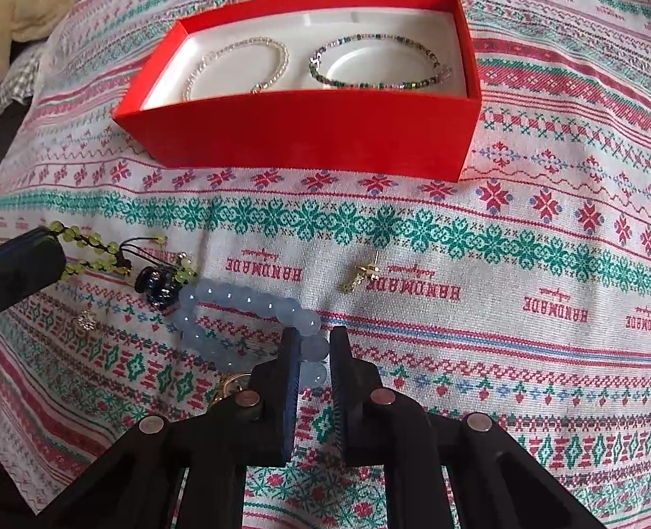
Question: How far from the camera would you say the surface at [244, 207] is?
Answer: It's roughly 0.163 m from the lens.

Question: How far from the camera would you say the surface at [538, 288] is?
Answer: It's roughly 0.124 m from the lens.

Question: How far from the camera would you say the gold earring at [361, 276] is?
Answer: It's roughly 0.145 m from the lens.

Question: How far from the camera would you say the patterned bedspread at [530, 270] is?
Answer: It's roughly 0.127 m from the lens.

Question: How far from the camera would you say the red rectangular cardboard box at [315, 137] is?
Answer: It's roughly 0.135 m from the lens.

